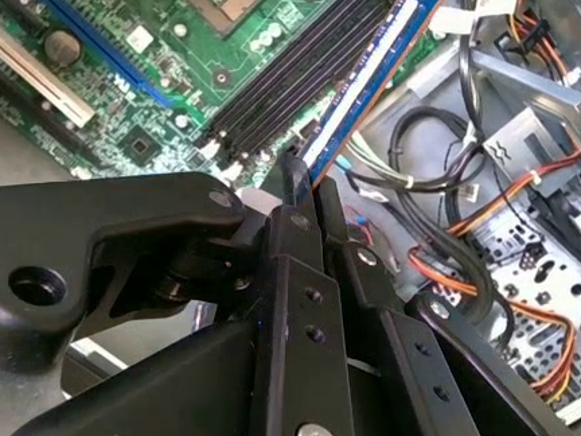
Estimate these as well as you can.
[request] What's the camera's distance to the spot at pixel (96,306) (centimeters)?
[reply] 9.4
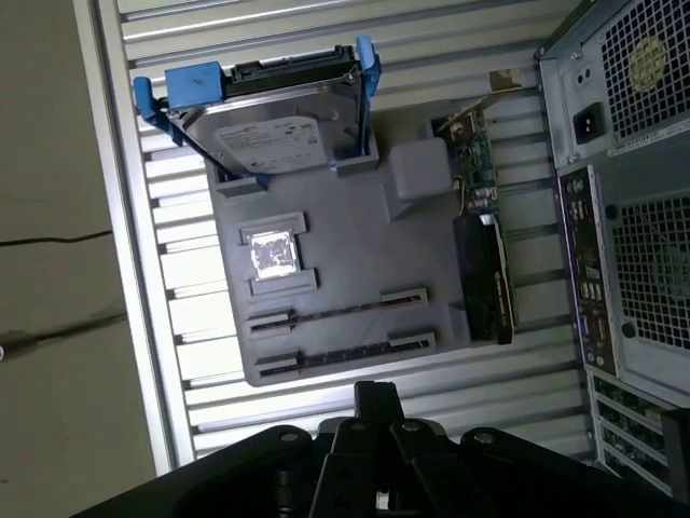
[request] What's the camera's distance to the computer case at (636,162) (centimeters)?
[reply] 25.5
